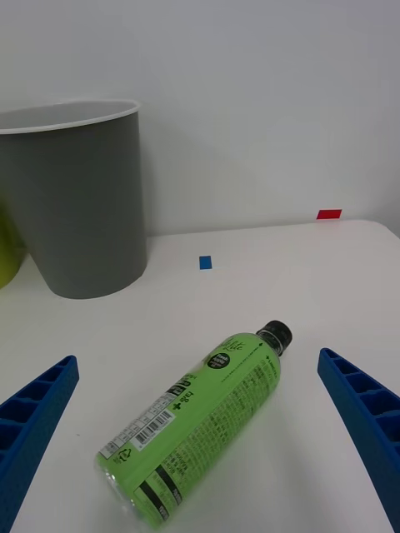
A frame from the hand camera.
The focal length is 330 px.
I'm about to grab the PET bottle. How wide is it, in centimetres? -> About 6.1 cm.
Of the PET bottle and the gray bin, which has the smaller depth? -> The PET bottle.
